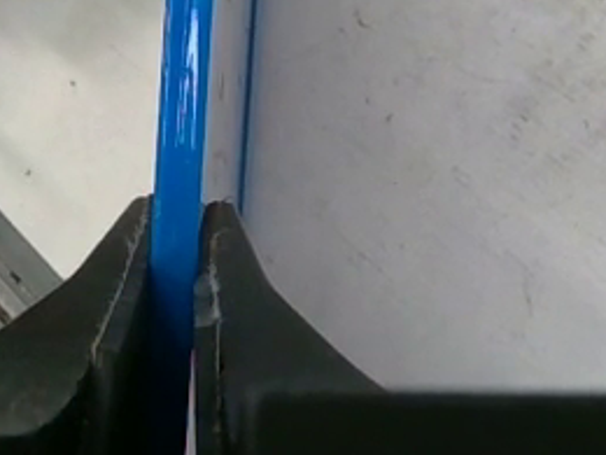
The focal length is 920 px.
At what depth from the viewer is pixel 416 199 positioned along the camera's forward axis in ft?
0.943

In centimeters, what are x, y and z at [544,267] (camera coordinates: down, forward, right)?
(1.1, 26.8, 6.8)

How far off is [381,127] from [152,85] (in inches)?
3.82

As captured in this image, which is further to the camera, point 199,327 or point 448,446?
point 199,327

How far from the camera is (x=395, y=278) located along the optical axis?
0.294 meters

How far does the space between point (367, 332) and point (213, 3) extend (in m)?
0.204

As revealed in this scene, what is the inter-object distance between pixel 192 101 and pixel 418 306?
19.2 centimetres

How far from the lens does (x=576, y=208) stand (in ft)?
0.860

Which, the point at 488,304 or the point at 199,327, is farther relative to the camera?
the point at 488,304

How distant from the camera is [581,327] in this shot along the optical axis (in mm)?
264

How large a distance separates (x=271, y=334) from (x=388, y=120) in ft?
0.673

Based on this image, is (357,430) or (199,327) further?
(199,327)

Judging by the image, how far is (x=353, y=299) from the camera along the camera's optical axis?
0.990 ft

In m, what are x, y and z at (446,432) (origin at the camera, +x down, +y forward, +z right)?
(0.007, 0.035, 0.005)

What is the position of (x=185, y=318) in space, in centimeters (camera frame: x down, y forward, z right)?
(0.9, 9.5, -1.2)

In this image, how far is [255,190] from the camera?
31.8 cm

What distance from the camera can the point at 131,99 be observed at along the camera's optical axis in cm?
34.6

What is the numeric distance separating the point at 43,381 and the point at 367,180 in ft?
0.736

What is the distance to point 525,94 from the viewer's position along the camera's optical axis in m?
0.266

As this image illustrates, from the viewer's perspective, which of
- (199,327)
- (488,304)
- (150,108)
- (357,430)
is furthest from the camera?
(150,108)

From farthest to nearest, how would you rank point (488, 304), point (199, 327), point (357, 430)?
1. point (488, 304)
2. point (199, 327)
3. point (357, 430)

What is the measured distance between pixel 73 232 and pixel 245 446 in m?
0.346

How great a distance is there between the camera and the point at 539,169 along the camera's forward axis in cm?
26.6
